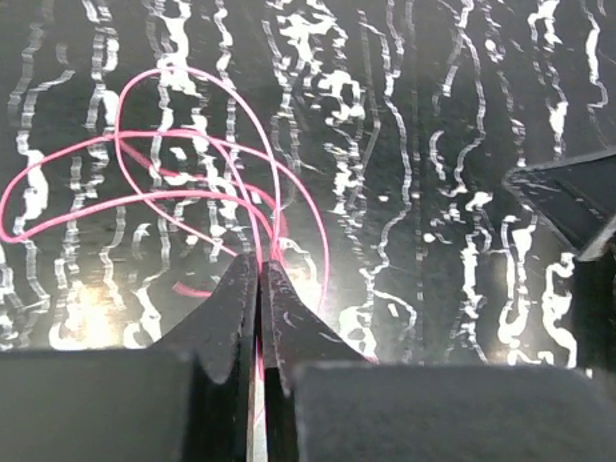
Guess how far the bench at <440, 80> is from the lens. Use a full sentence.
The photo places the bench at <440, 80> at a depth of 43.5 centimeters.
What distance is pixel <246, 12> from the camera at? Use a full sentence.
Looking through the camera, pixel <246, 12> is about 41.0 centimeters away.
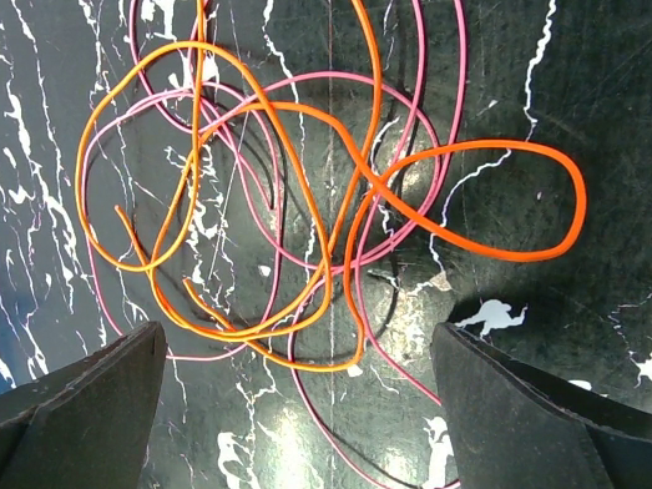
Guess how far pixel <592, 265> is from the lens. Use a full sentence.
The photo places pixel <592, 265> at a depth of 12.9 centimeters.
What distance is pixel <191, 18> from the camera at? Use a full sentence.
Looking through the camera, pixel <191, 18> is about 16.9 centimeters away.
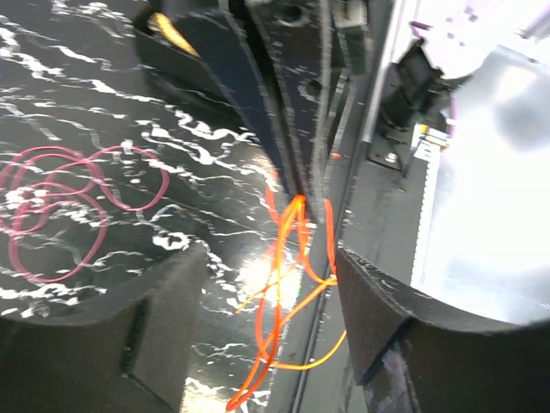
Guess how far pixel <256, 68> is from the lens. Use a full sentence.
The photo places pixel <256, 68> at a depth of 12.2 centimeters.
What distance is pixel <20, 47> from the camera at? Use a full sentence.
Looking through the camera, pixel <20, 47> is about 48.1 centimeters away.
